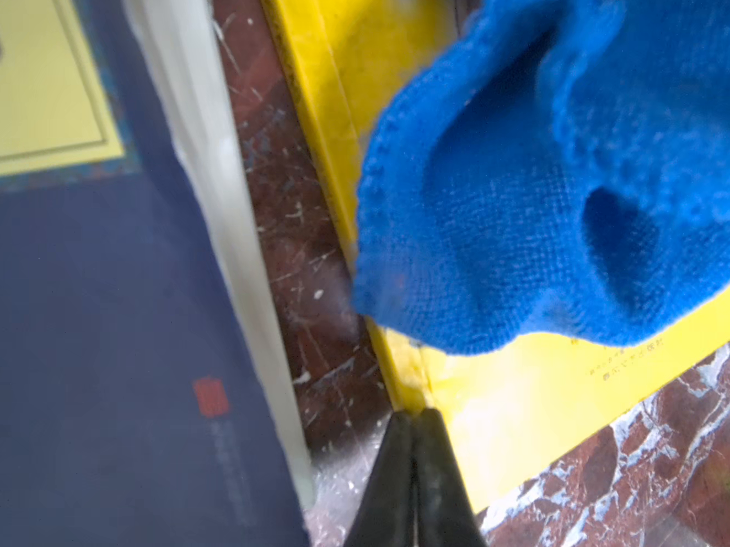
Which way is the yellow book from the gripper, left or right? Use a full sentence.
Relative to the end effector, the yellow book falls on the left.
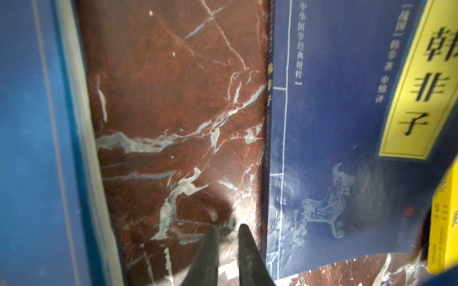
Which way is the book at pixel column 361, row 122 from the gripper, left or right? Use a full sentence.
Relative to the end effector, the book at pixel column 361, row 122 falls on the right.
